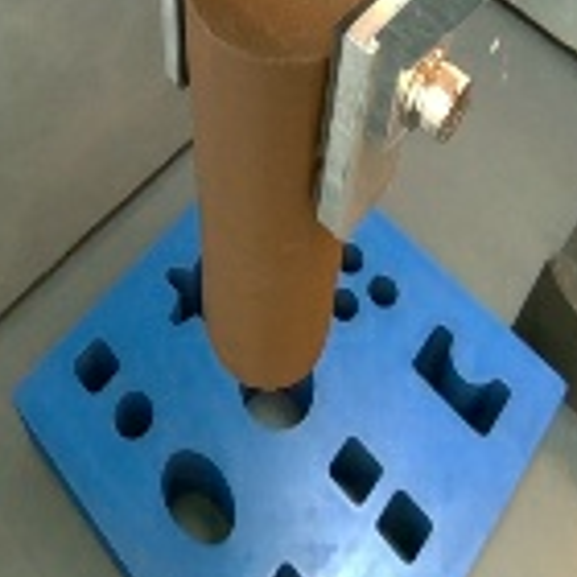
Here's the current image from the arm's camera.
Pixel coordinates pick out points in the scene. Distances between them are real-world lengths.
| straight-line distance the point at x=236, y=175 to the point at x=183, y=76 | 2.5 cm. |
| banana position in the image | No banana visible. |
